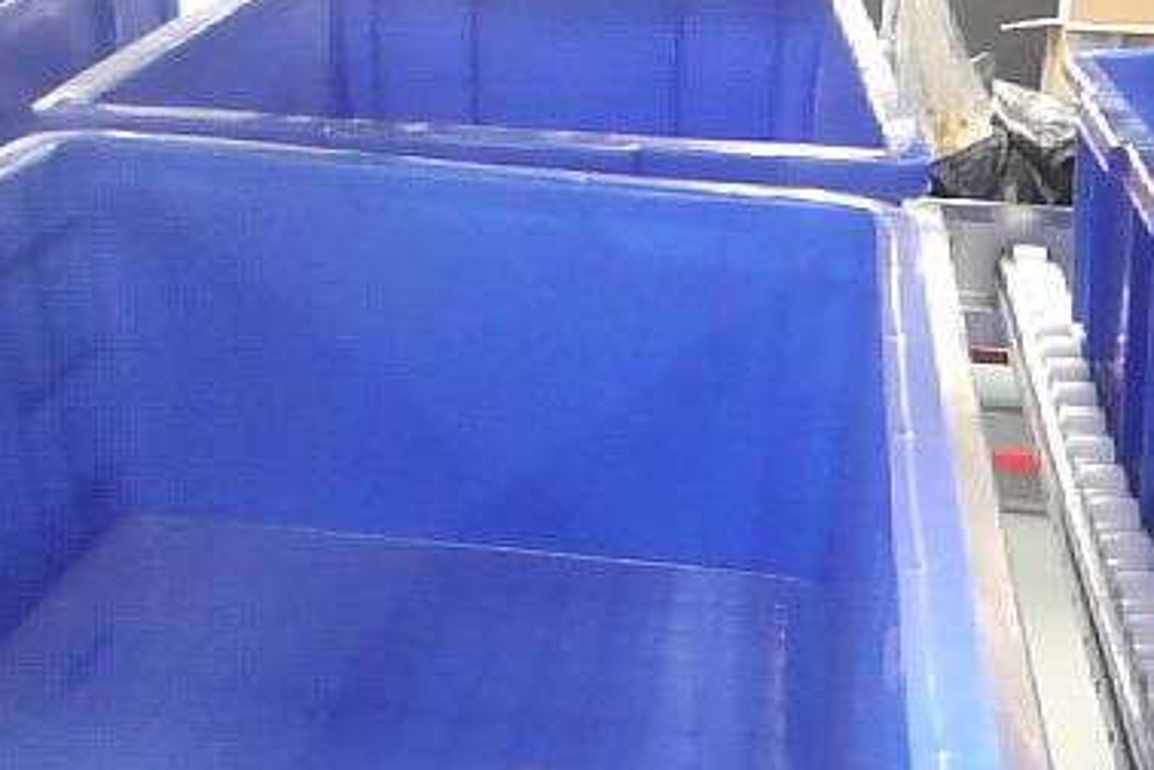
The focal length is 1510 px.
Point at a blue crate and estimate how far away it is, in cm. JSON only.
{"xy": [664, 74], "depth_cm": 101.7}
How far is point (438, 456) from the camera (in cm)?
61.0
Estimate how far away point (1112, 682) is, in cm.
62.7
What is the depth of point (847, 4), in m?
0.908
